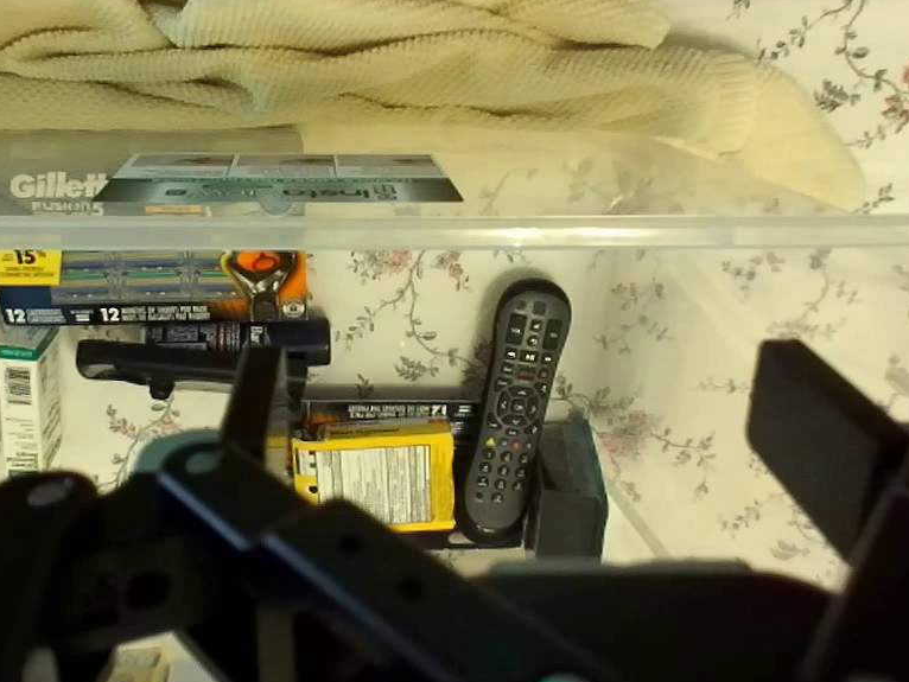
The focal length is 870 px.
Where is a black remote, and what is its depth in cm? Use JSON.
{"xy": [516, 405], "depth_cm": 58.3}
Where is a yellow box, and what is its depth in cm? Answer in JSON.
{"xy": [383, 477], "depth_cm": 59.8}
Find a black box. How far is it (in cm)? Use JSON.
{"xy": [570, 502], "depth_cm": 55.9}
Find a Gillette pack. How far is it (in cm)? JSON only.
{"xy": [146, 286], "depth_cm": 56.6}
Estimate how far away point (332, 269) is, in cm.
59.3
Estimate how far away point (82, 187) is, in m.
0.537
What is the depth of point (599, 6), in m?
0.484
